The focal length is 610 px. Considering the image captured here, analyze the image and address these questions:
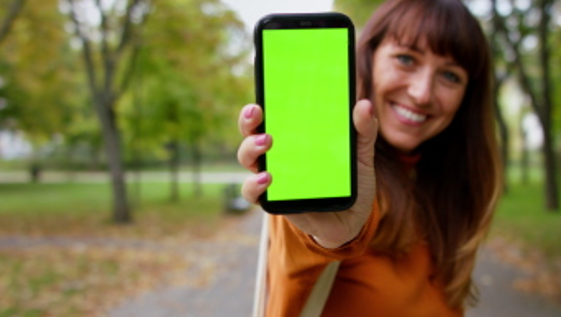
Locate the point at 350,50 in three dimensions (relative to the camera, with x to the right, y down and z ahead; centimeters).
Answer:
(12, -18, 103)

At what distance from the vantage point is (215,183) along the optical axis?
37344 millimetres

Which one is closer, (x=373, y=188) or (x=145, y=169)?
(x=373, y=188)

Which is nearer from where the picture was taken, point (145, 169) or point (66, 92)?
point (66, 92)

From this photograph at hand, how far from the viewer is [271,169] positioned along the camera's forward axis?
1.01m

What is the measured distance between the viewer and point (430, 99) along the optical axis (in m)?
1.41

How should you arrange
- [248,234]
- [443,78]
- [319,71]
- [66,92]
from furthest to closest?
1. [66,92]
2. [248,234]
3. [443,78]
4. [319,71]

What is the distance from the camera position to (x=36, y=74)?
18.0m

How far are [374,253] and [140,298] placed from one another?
737 centimetres

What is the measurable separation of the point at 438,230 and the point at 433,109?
1.21 ft

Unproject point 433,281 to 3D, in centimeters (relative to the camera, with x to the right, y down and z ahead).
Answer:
(40, 32, 155)

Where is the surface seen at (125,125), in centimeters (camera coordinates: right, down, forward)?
(-537, -114, 2206)

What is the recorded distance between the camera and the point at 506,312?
6894mm

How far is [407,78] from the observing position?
4.69ft

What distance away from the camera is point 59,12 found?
1553 centimetres

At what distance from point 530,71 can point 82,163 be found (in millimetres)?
36224

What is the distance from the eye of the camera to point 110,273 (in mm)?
9677

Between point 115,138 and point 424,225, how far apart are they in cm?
1526

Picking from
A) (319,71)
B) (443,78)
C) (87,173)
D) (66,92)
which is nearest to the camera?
(319,71)

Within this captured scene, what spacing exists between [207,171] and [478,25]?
2101 inches

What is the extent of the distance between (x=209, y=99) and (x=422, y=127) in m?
19.4

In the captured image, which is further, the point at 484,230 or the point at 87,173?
the point at 87,173

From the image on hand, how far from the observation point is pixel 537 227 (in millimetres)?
13252
